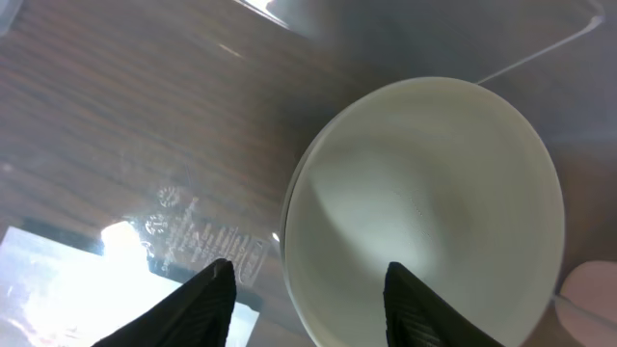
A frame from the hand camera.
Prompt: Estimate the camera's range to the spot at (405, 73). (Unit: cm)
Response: 18.1 centimetres

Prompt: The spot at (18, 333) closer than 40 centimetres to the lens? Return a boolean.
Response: True

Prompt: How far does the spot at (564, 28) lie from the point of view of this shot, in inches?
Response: 8.1 inches

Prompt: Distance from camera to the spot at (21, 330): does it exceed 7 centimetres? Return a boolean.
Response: True

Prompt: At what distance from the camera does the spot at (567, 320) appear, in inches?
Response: 8.2 inches

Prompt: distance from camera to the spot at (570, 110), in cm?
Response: 21.0 centimetres

